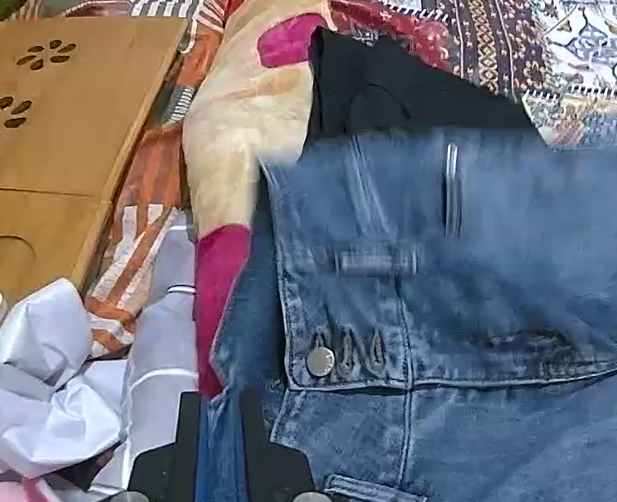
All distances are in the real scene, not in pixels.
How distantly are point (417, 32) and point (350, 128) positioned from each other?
0.23 metres

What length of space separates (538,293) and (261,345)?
0.492 ft

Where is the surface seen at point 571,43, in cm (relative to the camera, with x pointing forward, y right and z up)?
(61.9, 39.7, 30.1)

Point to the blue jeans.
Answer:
(545, 392)

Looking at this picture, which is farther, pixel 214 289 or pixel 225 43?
pixel 225 43

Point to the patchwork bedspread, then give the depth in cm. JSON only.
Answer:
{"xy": [585, 7], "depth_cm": 63.7}

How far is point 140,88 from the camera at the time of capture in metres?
0.50

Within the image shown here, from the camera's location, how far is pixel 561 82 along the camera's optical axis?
58.9 centimetres

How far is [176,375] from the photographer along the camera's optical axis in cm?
29.1

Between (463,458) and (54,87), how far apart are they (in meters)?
0.52

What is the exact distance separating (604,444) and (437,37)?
1.710ft

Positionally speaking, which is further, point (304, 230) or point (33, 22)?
point (33, 22)

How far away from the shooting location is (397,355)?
25.0 cm

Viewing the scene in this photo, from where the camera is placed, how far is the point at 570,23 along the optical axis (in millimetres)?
633

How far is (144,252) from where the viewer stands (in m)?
0.41

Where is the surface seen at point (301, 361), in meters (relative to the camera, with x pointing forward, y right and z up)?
(0.250, -0.003, -0.056)

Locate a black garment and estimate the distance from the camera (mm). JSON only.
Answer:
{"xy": [391, 89], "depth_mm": 473}

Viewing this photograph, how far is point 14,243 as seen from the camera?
351 millimetres

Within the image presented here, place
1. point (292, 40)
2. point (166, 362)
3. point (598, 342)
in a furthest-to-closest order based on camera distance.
point (292, 40) → point (166, 362) → point (598, 342)

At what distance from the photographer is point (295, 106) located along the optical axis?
461 millimetres
